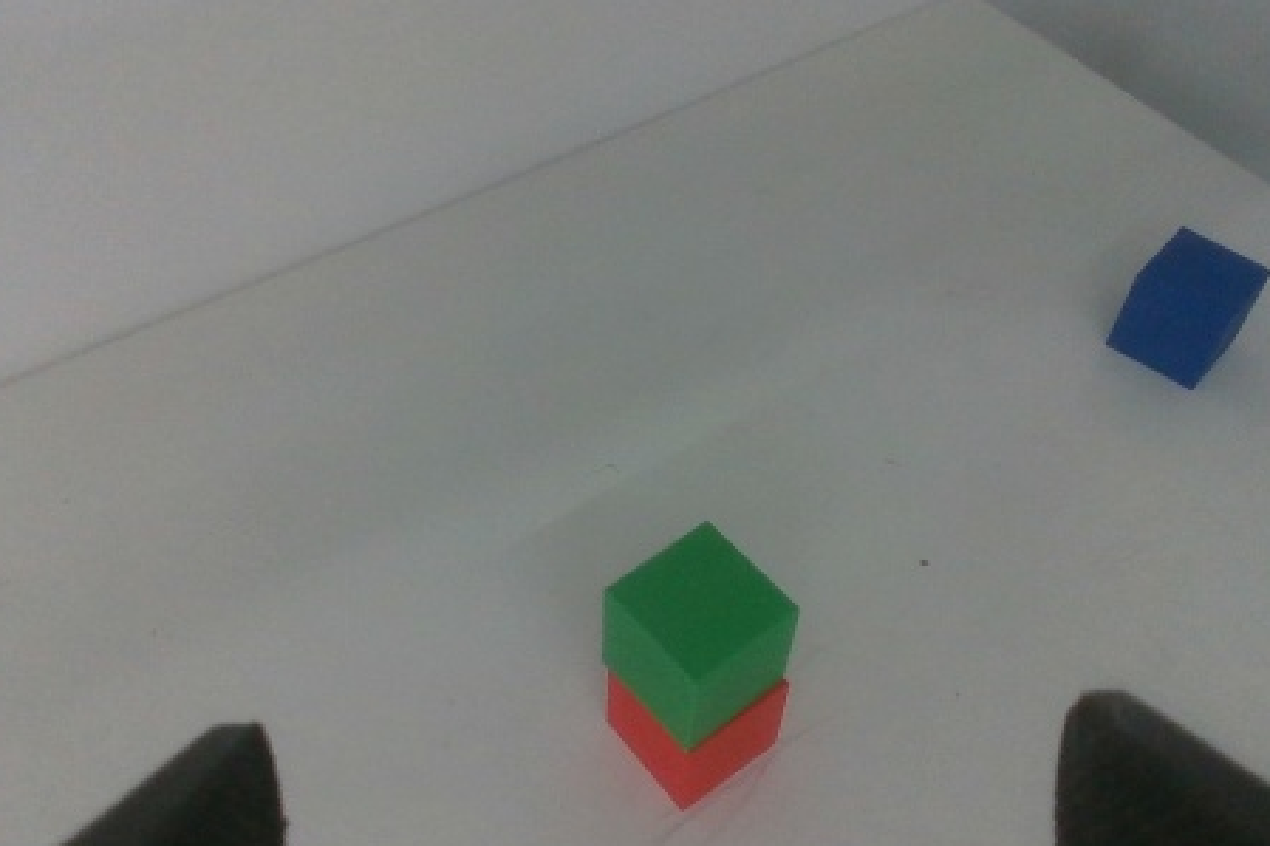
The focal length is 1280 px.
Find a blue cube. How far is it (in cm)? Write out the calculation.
Position in the image: (1195, 287)
Endpoints: (1153, 367), (1219, 245)
Apparent size = sqrt((1219 - 1153)^2 + (367 - 245)^2) = 139 px
Real size ≈ 6.7 cm
Distance from the camera = focal length * real size / apparent size = 1280 * 6.7 / 139 = 61.7 cm
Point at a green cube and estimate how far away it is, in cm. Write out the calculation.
Position in the image: (700, 618)
Endpoints: (630, 691), (760, 572)
Apparent size = sqrt((760 - 630)^2 + (691 - 572)^2) = 176 px
Real size ≈ 6.7 cm
Distance from the camera = focal length * real size / apparent size = 1280 * 6.7 / 176 = 48.7 cm
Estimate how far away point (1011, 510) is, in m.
0.625
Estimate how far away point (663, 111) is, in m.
0.812
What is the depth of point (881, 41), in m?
0.897
